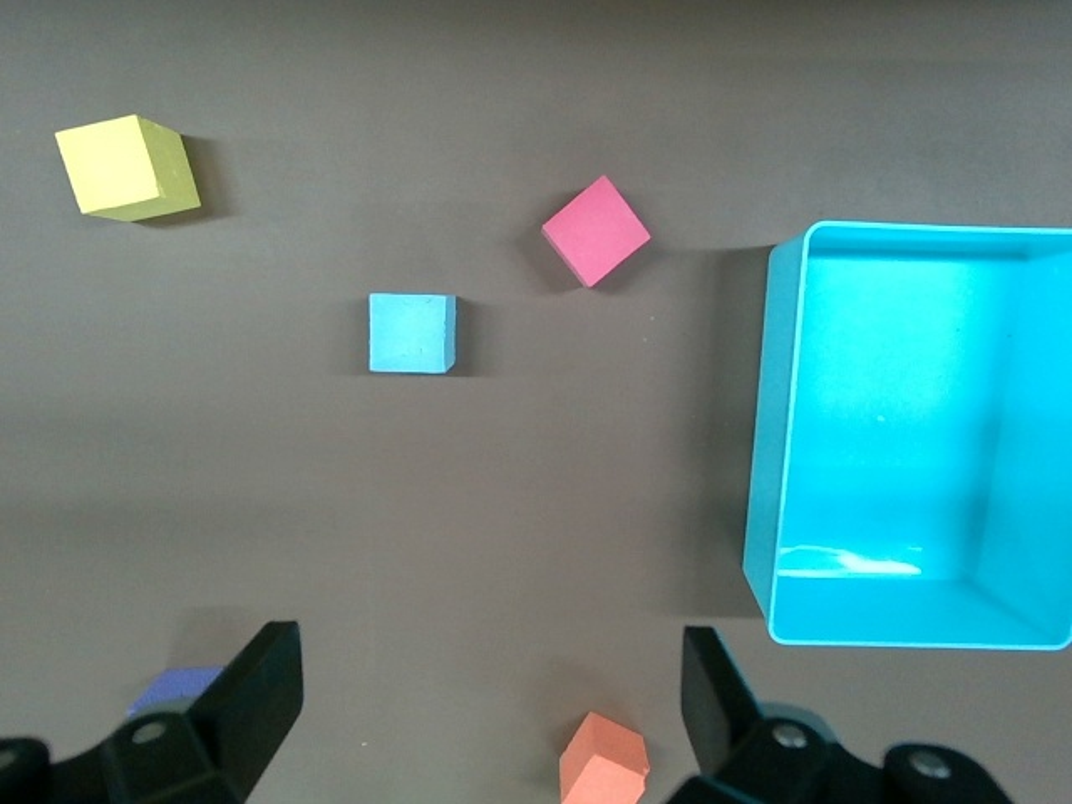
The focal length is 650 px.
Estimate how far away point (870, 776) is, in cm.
10.1
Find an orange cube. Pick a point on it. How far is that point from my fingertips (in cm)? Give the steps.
Where the fingertips would meet: pixel (497, 640), depth: about 16.4 cm
Orange cube: pixel (605, 766), depth: about 57.4 cm
Ahead = object depth - fingertip depth = 57.4 - 16.4 = 41.0 cm
Right of the fingertips: about 6.9 cm
Down from the fingertips: about 26.3 cm
Straight-line distance = sqrt(ahead^2 + right^2 + down^2) = sqrt(41.0^2 + 6.9^2 + 26.3^2) = 49.2 cm
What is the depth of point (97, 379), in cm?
57.1
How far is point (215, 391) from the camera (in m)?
0.573
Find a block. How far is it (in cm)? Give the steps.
Position in the image: (128, 168)
Edge pixels: (116, 119), (139, 217)
Size in the image = sqrt((139 - 116)^2 + (217 - 119)^2) = 101 px
Real size: about 7.2 cm
Depth = focal length * real size / size in the image = 650 * 7.2 / 101 = 46.3 cm
